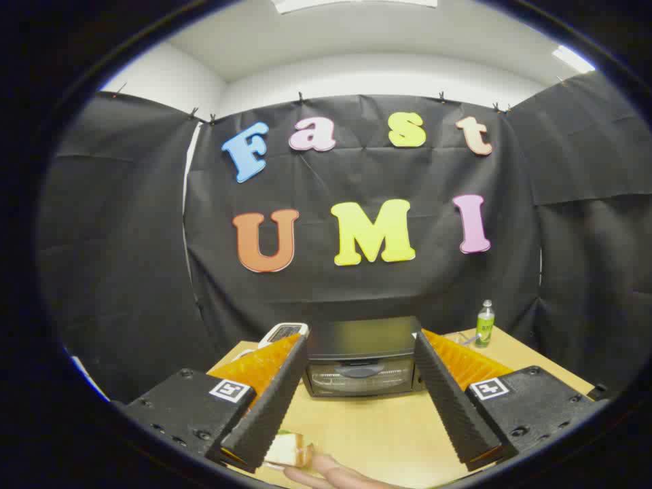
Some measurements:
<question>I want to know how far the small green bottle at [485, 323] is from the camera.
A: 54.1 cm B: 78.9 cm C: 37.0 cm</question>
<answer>A</answer>
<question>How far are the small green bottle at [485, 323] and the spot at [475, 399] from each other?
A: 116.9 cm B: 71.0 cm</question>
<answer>B</answer>
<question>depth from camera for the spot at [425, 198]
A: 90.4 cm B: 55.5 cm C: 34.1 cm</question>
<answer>A</answer>
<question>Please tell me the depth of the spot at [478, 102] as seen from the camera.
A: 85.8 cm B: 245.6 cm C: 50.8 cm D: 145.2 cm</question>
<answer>A</answer>
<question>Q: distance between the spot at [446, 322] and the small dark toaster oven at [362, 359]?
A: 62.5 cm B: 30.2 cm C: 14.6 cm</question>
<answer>A</answer>
